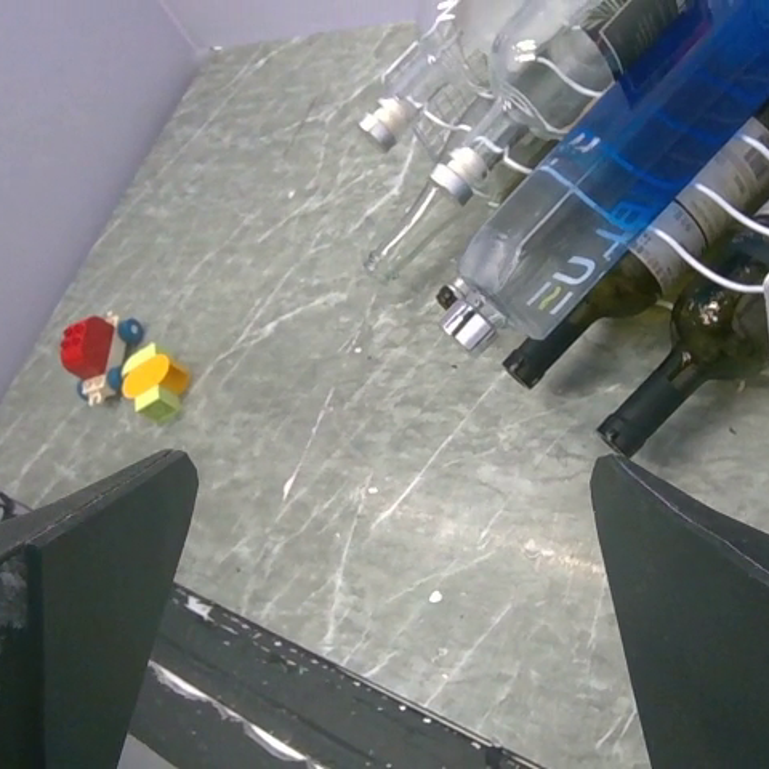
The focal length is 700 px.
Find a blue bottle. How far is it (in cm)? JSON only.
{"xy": [732, 47], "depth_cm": 41.5}
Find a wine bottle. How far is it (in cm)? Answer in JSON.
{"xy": [718, 319], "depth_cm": 44.0}
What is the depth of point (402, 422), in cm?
59.5
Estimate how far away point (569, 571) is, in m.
0.478
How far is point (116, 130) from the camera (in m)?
1.004
